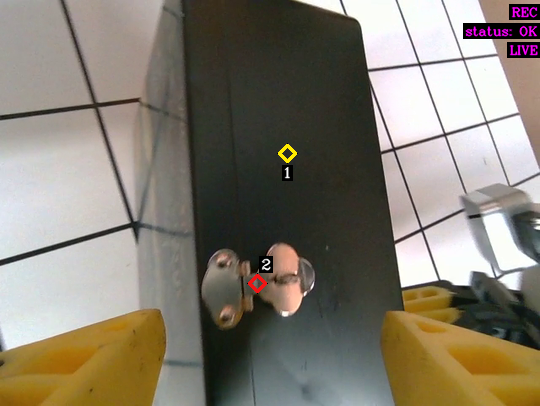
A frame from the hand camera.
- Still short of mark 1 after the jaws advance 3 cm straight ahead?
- yes
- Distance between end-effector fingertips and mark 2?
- 1.6 cm
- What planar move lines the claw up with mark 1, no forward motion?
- 0.5 cm to the right; 3.5 cm up
